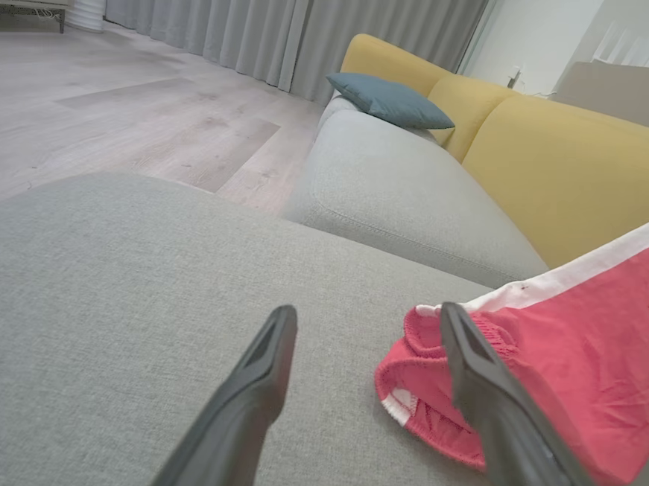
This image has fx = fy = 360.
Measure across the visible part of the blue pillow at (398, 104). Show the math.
True size ≈ 65.9 cm
Edges: (327, 76), (453, 126)
Size in pixels = √((453 - 327)² + (126 - 76)²) = 136 px
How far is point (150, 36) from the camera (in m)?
3.114
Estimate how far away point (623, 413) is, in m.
0.257
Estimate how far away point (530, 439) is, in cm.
6.3
